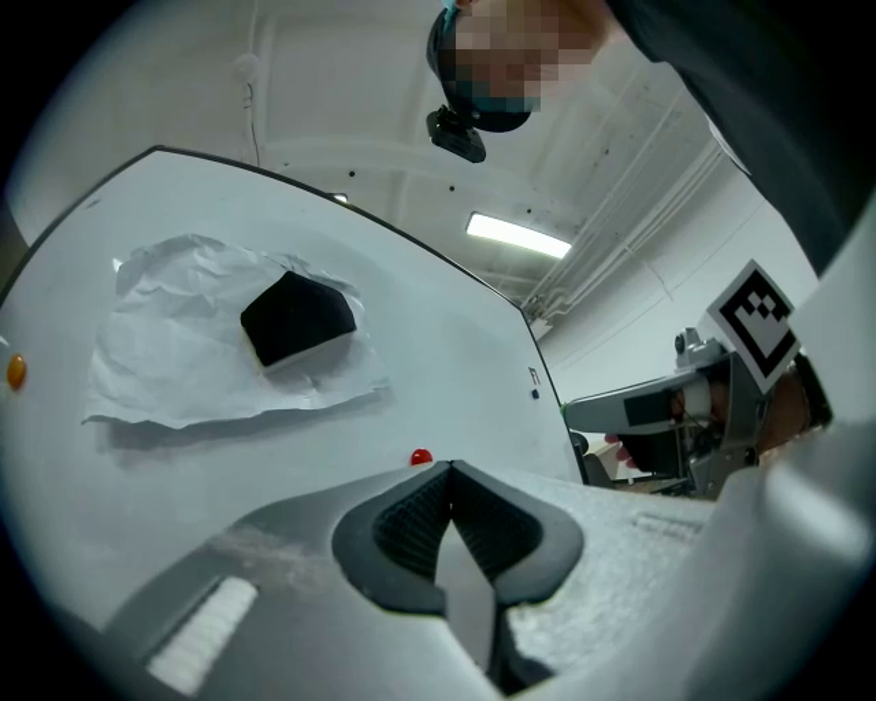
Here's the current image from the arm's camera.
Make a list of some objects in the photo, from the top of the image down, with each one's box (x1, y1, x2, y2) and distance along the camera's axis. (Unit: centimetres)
fluorescent ceiling light: [467, 214, 571, 259], 159.3 cm
small red ball: [411, 449, 434, 467], 22.4 cm

